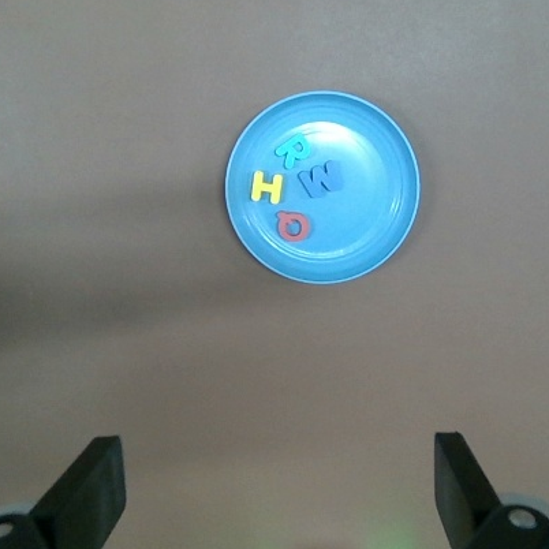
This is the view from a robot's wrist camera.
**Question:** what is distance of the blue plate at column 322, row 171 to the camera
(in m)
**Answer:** 0.546 metres

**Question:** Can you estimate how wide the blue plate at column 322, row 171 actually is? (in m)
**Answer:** 0.196 metres

